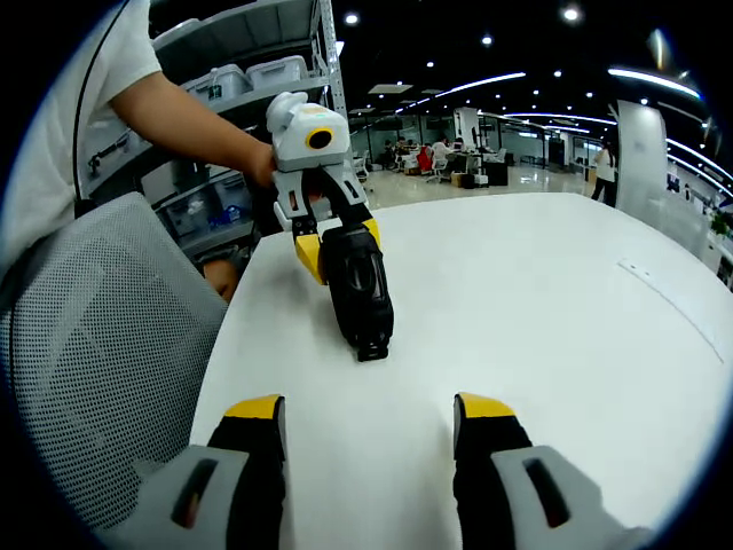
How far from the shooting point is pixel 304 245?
215 mm

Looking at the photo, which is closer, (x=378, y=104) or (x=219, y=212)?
(x=219, y=212)

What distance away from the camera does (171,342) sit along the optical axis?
17.7 cm

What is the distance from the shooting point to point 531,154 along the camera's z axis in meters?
4.60

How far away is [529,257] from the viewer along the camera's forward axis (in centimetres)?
28.6

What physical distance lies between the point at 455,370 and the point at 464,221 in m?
0.34

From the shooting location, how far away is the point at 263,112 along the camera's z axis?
879mm

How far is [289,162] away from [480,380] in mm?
256

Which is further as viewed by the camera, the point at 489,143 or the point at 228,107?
the point at 489,143

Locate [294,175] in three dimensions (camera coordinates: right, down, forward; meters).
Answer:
(-0.080, -0.115, 0.232)

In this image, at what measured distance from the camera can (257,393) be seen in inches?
6.36

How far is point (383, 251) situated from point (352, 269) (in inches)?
7.19

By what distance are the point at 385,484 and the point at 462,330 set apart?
138 millimetres

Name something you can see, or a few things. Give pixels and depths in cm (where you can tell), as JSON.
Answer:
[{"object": "grey mesh chair", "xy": [104, 366]}, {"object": "tape measure", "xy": [361, 287], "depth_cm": 17.4}]

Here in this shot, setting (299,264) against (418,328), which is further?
(299,264)

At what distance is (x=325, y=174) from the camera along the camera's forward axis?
0.24m

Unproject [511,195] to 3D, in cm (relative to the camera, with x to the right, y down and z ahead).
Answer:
(42.2, -26.4, 60.4)

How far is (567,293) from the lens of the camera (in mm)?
207
